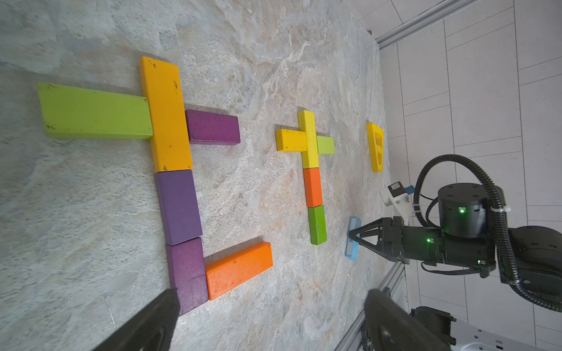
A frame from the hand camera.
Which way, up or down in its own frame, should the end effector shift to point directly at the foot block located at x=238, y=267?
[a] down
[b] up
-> a
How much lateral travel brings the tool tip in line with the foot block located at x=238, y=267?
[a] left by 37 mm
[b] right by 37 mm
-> a
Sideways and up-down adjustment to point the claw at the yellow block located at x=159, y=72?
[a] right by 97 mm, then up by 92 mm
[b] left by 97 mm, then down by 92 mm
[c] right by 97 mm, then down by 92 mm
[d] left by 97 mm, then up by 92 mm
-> d
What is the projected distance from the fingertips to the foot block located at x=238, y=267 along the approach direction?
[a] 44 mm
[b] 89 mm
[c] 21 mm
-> b
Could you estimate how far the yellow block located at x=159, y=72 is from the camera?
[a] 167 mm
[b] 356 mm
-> a
